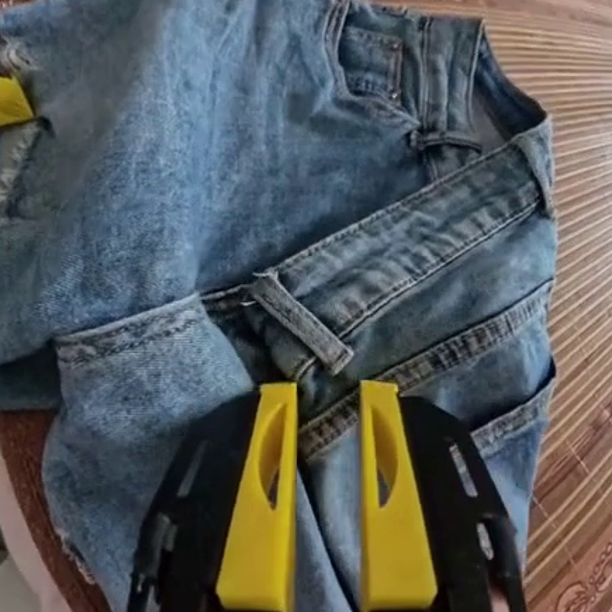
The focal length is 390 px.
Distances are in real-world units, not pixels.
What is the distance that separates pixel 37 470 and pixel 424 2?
545mm

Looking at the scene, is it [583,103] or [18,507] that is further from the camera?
[583,103]

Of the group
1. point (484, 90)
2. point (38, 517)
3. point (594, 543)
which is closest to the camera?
point (38, 517)

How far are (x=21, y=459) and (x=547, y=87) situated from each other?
0.614 meters

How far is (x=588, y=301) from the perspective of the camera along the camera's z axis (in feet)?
1.068

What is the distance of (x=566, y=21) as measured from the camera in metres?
0.449

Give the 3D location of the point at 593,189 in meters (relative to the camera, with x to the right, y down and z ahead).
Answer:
(0.318, -0.139, 0.365)

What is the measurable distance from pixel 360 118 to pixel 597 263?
28.5cm

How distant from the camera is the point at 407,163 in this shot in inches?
10.45

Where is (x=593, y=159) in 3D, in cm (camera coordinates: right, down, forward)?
(33.4, -18.1, 37.8)

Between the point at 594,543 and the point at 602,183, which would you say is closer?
the point at 594,543

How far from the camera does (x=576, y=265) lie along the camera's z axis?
0.331m

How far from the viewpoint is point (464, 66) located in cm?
30.3

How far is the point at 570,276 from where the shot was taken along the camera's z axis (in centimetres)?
32.6

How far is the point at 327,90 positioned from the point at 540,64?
0.343 metres

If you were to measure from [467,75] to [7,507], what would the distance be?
0.480 m

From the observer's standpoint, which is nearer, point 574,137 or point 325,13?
point 325,13

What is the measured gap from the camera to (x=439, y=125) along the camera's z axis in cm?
28.2

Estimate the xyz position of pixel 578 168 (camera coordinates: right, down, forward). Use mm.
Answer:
(301, -161, 366)

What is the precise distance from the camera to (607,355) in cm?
31.9

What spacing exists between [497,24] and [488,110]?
0.647ft

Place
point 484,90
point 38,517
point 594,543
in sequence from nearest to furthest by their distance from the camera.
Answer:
point 38,517 → point 594,543 → point 484,90

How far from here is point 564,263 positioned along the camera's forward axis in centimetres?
32.7
